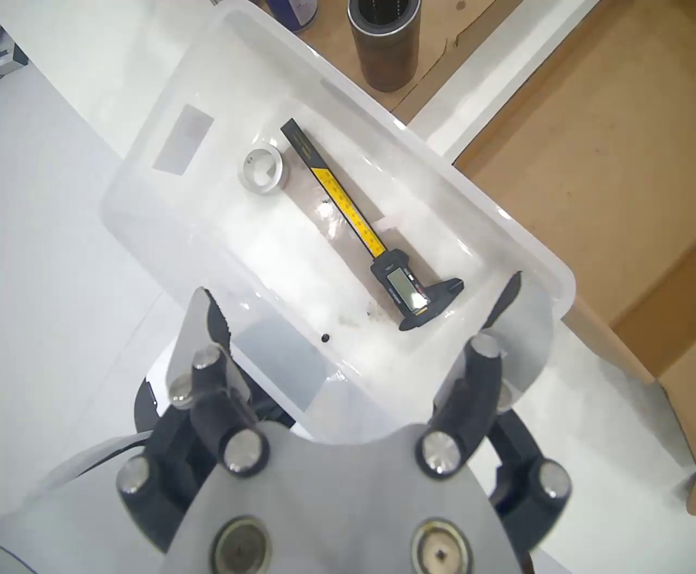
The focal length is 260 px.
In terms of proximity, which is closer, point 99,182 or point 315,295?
point 315,295

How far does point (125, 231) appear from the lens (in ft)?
0.667

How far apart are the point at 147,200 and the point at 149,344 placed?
4.352 feet

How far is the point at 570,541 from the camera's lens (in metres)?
0.259

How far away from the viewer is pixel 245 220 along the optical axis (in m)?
0.279

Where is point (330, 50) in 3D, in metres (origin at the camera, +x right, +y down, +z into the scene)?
(-0.015, -0.214, 0.236)

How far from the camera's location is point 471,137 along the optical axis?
227 millimetres

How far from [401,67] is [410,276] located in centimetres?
17.4

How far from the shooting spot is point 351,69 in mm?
236

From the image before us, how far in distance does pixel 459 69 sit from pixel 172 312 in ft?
4.473

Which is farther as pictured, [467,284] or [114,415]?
[114,415]

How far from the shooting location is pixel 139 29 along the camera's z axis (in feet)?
0.894

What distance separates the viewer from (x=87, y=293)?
127.3 cm

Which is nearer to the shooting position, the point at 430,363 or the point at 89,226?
the point at 430,363

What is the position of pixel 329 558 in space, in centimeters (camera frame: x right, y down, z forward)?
(-0.3, 5.1, 4.3)

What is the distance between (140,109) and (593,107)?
465mm

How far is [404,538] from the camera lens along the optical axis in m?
0.046
